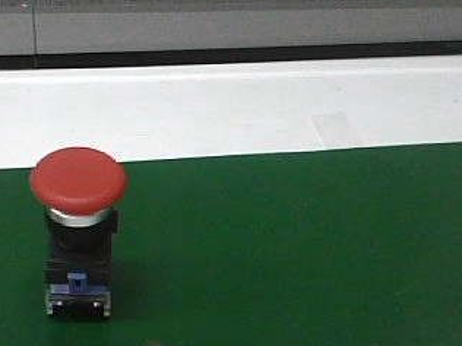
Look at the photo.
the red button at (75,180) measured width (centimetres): 3.8
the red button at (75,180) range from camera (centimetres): 28.6
